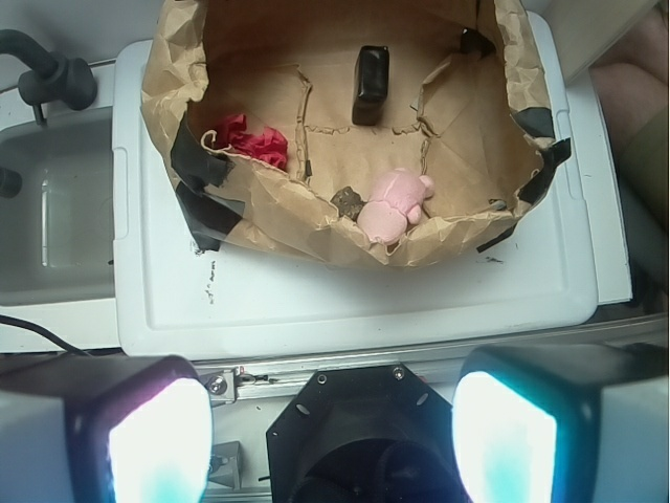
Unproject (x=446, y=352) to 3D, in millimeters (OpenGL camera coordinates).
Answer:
(103, -77, -275)

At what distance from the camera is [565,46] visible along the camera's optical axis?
28.5 cm

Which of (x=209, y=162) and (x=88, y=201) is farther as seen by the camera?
(x=88, y=201)

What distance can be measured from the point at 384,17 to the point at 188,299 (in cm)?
29.2

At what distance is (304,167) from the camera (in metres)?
0.292

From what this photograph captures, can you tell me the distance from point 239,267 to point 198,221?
6.2 centimetres

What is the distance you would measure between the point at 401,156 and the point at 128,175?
9.44 inches

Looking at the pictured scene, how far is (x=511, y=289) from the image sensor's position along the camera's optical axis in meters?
0.277

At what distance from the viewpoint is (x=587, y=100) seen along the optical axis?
0.292m

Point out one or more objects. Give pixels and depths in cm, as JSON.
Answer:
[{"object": "small glossy black rectangular box", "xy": [370, 84], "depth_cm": 26.0}]

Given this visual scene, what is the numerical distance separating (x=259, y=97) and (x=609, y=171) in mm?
317

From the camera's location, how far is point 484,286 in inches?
10.95

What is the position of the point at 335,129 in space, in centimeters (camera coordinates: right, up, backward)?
(1.5, 11.1, -29.8)

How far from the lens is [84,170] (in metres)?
0.310

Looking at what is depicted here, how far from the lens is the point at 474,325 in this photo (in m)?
0.275

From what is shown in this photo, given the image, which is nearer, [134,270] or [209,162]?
[209,162]

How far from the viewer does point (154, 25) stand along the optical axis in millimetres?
298
